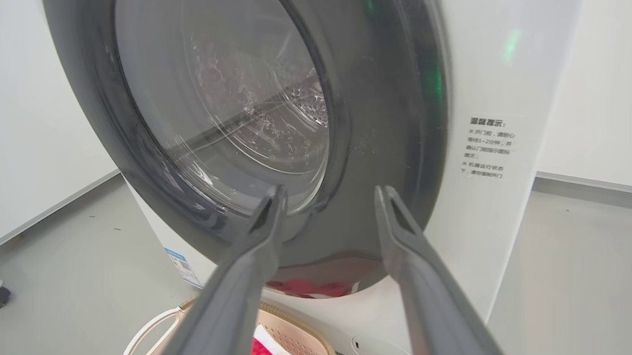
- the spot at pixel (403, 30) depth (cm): 15.0
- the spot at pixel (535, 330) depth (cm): 50.4
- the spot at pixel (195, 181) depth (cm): 40.5
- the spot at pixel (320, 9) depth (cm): 17.1
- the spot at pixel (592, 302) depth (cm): 53.2
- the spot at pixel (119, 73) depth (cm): 35.2
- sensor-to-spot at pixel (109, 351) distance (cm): 56.0
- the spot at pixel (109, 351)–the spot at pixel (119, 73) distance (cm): 54.9
